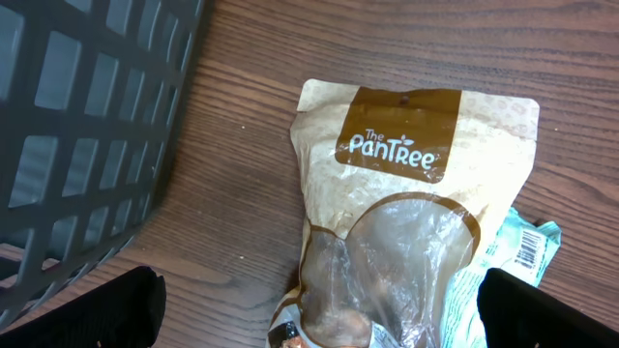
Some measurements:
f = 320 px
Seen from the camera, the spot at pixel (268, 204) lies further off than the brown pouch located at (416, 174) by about 59 mm.
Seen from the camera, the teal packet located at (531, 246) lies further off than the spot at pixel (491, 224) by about 30 mm.
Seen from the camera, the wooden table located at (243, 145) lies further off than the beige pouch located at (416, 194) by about 58 mm.
